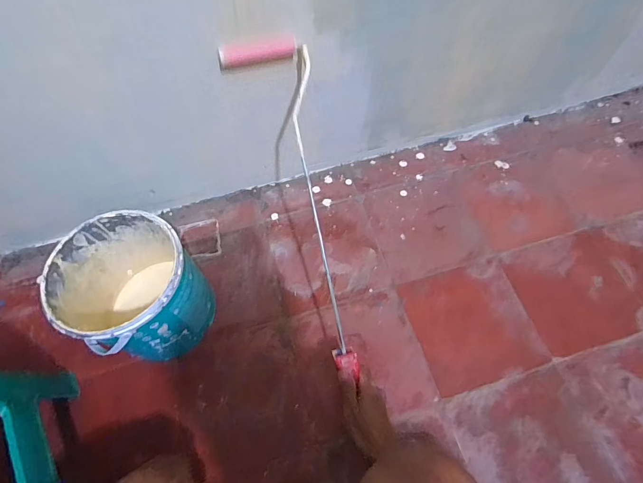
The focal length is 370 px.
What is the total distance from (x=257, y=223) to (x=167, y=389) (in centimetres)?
33.2

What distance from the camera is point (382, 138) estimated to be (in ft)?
2.560

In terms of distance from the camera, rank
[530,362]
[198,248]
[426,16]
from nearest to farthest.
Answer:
[426,16] < [530,362] < [198,248]

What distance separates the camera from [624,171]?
782 mm

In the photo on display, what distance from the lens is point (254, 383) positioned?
61.8cm

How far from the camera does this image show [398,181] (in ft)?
2.589

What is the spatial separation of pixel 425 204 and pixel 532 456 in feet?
1.504

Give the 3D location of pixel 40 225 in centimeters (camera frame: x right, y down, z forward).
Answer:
(-54.3, -3.2, 71.6)

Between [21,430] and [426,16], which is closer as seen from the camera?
[21,430]

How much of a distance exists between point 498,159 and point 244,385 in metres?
0.691

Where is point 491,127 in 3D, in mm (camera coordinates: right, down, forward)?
(393, -263, 854)

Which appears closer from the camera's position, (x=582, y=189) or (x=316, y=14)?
(x=316, y=14)

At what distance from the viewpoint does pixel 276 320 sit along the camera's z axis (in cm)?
65.2

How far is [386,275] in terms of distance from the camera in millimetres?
693

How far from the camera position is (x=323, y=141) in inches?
28.92

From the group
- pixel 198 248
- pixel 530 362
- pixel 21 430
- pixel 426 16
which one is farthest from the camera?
pixel 198 248

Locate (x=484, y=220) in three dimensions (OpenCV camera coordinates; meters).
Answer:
(0.325, -0.042, 0.739)

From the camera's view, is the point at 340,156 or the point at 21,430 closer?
the point at 21,430

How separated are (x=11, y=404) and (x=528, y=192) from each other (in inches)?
36.38

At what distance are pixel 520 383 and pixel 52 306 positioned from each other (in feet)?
2.284

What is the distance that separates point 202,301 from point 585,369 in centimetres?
63.7

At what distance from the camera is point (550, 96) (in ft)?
2.745

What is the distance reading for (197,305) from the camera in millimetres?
596
